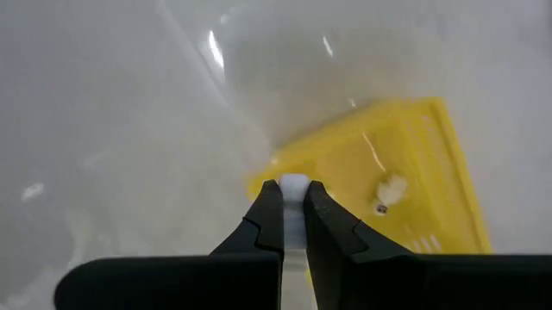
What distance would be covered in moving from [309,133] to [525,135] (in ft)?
0.513

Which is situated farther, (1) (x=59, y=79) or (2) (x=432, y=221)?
(2) (x=432, y=221)

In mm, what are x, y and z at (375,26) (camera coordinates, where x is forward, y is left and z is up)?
(176, -64, 81)

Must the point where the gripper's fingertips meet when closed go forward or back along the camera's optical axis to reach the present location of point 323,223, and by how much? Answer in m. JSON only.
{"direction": "back", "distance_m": 0.034}

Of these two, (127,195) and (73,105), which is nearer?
(73,105)

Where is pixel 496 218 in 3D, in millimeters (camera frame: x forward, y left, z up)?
(233, -186, -53)

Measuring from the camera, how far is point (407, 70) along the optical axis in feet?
0.611

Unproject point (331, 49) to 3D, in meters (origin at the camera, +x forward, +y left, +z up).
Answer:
(0.183, -0.037, 0.069)

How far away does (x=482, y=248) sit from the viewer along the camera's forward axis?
6.95 inches

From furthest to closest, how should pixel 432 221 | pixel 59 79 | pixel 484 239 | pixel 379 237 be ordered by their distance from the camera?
1. pixel 432 221
2. pixel 59 79
3. pixel 484 239
4. pixel 379 237

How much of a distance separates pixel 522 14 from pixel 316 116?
0.137 m

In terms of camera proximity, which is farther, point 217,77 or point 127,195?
point 127,195

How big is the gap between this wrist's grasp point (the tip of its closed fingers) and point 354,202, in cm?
13.2

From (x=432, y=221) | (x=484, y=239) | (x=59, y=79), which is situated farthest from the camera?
(x=432, y=221)

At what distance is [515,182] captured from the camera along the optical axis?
0.713 ft

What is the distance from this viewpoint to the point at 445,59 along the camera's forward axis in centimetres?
18.2

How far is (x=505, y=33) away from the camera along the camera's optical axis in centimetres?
17.4

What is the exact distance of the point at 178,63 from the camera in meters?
0.192

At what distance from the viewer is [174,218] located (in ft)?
0.816

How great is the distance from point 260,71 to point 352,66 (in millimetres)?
61

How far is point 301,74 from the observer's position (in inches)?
7.51

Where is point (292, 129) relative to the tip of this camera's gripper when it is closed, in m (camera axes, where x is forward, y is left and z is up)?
(0.099, -0.003, 0.037)

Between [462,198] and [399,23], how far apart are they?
0.373ft

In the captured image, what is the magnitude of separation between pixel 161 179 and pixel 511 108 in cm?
26.7

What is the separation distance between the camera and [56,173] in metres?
0.235

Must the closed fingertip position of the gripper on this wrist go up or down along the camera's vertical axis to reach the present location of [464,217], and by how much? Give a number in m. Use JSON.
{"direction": "down", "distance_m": 0.021}

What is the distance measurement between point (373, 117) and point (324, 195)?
11.2 centimetres
